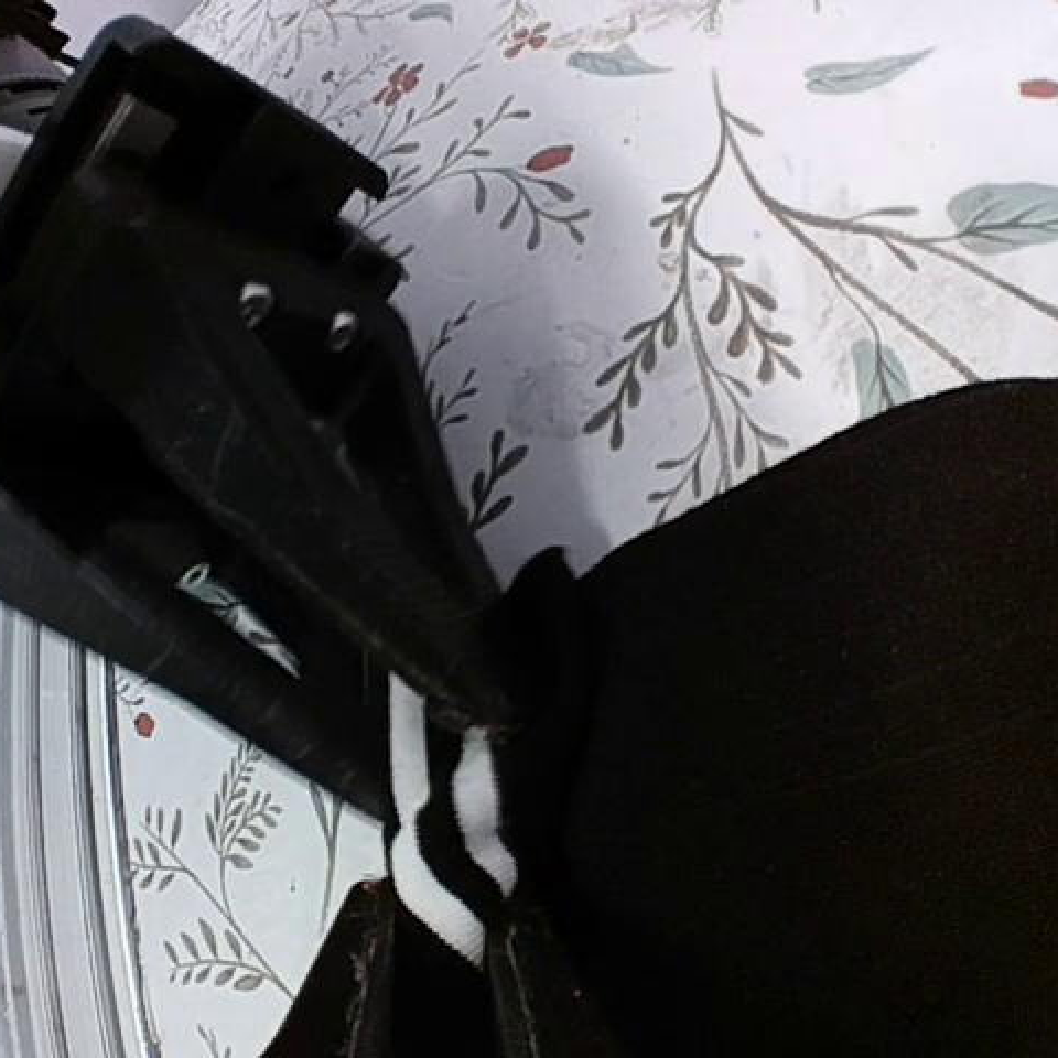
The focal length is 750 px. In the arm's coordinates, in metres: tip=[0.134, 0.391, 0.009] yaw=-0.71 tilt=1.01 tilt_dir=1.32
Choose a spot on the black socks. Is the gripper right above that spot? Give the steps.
Black socks: pixel (827, 728)
Spot straight below the gripper: (443, 908)
Error right in the picture ≈ 0.052 m
Error up in the picture ≈ 0.019 m
Picture right, in the arm's axes = (cos(yaw), sin(yaw)) = (cos(-0.71), sin(-0.71)) = (0.758, -0.652)
Picture up, in the arm's axes = (-sin(yaw), cos(yaw)) = (0.652, 0.758)
Move = error right × picture right + error up × picture up = 0.052 × (0.758, -0.652) + 0.019 × (0.652, 0.758) = (0.052, -0.020) m
New position = tip + move = (0.134, 0.391) + (0.052, -0.020) = (0.186, 0.371) m
Distance to move = √(0.052² + (-0.020)²) = 0.056 m
Lined up (within 0.02 m)? 0.056 ≥ 0.02, so no
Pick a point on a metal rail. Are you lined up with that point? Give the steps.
Metal rail: pixel (9, 840)
Spot straight below the gripper: (443, 908)
Error right in the picture ≈ -0.162 m
Error up in the picture ≈ 0.002 m
Picture right, in the arm's axes = (cos(yaw), sin(yaw)) = (cos(-0.71), sin(-0.71)) = (0.758, -0.652)
Picture up, in the arm's axes = (-sin(yaw), cos(yaw)) = (0.652, 0.758)
Move = error right × picture right + error up × picture up = -0.162 × (0.758, -0.652) + 0.002 × (0.652, 0.758) = (-0.121, 0.107) m
New position = tip + move = (0.134, 0.391) + (-0.121, 0.107) = (0.013, 0.498) m
Distance to move = √((-0.121)² + 0.107²) = 0.162 m
Lined up (within 0.02 m)? 0.162 ≥ 0.02, so no
